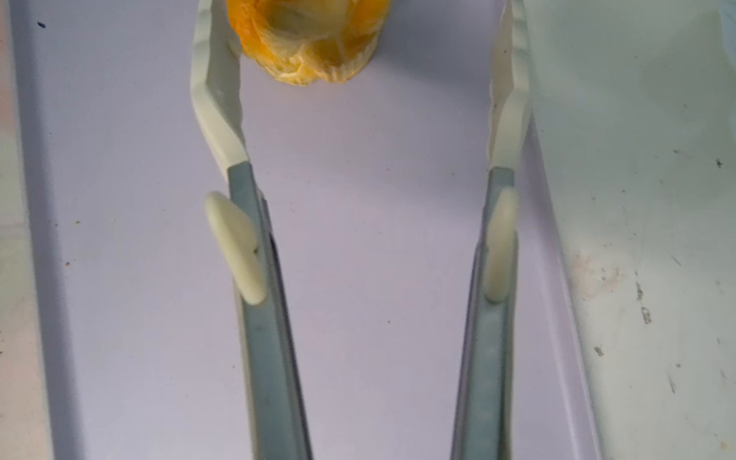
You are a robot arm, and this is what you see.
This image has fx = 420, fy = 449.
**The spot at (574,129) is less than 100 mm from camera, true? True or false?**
False

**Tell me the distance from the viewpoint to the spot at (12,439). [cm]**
The camera is 22.4 cm from the spot at (12,439).

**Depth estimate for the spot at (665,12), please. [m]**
The camera is 0.247 m from the spot at (665,12).

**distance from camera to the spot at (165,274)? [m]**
0.229 m or so.

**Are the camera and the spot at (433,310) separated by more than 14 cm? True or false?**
True

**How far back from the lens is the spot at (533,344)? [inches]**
It's about 8.9 in away.

